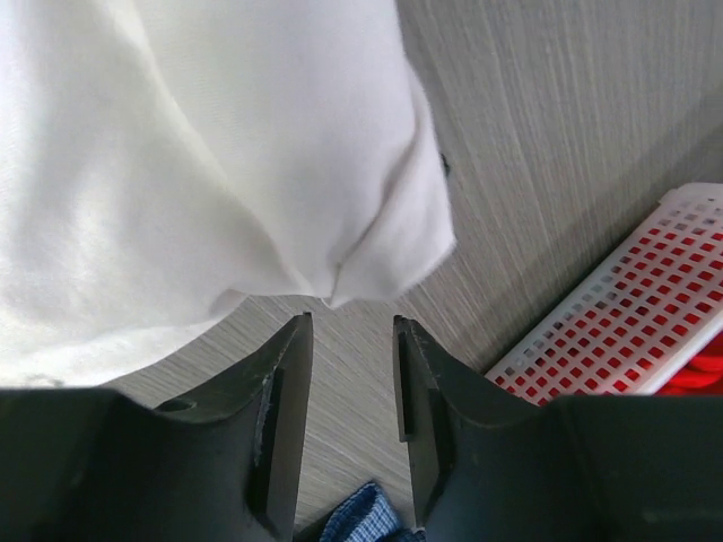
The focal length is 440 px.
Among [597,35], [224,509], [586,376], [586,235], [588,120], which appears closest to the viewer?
[224,509]

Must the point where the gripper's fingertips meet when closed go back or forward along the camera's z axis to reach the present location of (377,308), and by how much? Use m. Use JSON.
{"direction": "forward", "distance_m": 0.123}

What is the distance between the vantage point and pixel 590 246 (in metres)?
0.35

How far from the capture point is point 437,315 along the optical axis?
0.30 meters

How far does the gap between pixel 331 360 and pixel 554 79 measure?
20.8 cm

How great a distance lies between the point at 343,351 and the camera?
278mm

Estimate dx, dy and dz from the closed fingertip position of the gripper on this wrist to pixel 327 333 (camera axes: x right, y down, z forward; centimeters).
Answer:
(-1.9, 2.0, 11.4)

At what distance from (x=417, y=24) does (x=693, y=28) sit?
20.6cm

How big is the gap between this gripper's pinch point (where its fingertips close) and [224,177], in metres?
0.07

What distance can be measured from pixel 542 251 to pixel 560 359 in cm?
8.1

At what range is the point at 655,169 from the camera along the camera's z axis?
1.110 feet

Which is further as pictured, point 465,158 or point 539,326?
point 539,326

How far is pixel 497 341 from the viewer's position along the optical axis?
359mm

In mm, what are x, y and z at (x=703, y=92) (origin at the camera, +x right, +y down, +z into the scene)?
(245, -129, 315)

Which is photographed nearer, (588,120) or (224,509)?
(224,509)

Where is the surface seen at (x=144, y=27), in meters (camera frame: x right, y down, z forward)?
(-0.066, -0.073, 0.132)

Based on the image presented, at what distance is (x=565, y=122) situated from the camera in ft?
0.87

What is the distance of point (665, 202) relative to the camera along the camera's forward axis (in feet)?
1.16

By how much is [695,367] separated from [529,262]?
0.12 m

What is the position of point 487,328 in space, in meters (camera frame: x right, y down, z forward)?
(0.096, 0.044, 0.341)

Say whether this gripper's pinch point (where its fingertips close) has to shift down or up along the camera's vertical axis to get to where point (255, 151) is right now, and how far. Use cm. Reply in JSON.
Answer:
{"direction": "up", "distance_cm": 5.9}

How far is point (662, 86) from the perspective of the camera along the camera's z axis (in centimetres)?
29.1

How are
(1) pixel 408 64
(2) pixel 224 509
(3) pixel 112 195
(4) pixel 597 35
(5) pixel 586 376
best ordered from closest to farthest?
(2) pixel 224 509, (3) pixel 112 195, (1) pixel 408 64, (4) pixel 597 35, (5) pixel 586 376

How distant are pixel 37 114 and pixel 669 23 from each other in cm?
32.8

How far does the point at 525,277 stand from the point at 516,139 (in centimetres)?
11.6

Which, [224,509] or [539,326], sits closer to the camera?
[224,509]

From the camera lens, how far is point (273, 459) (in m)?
0.08
